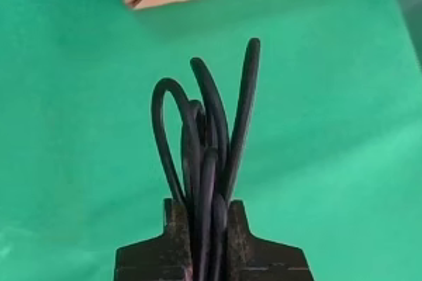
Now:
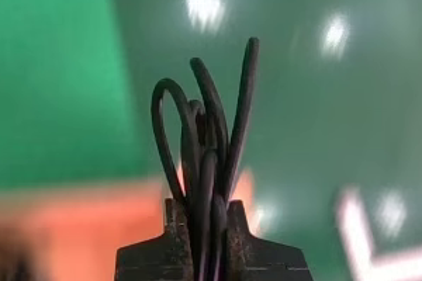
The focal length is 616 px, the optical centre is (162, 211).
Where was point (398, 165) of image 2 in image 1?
out of view
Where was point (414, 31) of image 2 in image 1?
out of view
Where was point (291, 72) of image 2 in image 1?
out of view
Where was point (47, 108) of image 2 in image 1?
out of view
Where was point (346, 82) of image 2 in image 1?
out of view
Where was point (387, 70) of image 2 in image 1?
out of view
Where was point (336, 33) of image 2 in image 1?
out of view
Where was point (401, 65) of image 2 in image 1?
out of view
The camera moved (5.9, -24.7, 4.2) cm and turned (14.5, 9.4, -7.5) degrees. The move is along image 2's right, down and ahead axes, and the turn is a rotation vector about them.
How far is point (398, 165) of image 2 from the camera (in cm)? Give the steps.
Same point in image 1: out of view, so can't triangulate
Depth ≈ 188.7 cm
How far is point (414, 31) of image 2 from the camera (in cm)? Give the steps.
Same point in image 1: out of view, so can't triangulate
Depth ≈ 209.7 cm
